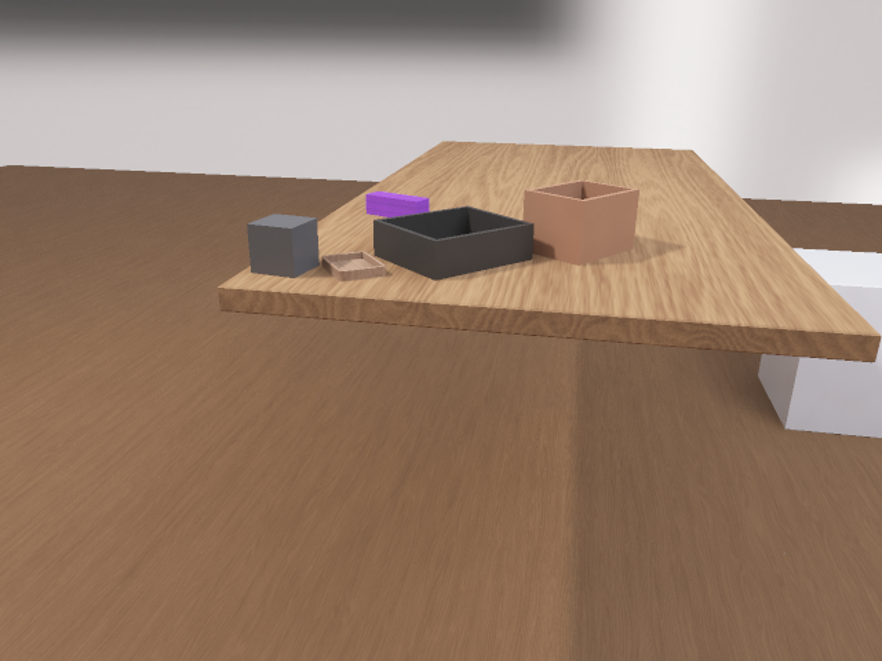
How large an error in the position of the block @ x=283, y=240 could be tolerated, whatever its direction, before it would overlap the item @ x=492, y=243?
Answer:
3.0 in
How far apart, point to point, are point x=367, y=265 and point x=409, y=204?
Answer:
10.1 in
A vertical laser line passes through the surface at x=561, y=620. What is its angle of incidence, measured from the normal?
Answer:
0°
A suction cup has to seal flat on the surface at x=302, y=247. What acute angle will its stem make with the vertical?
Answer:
90°
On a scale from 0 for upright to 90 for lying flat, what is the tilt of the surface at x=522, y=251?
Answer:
0°
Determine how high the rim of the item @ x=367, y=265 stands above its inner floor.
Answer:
0.3 in
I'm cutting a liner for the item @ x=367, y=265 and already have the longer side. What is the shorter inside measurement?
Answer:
1.9 in
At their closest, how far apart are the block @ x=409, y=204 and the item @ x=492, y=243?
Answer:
4.8 in
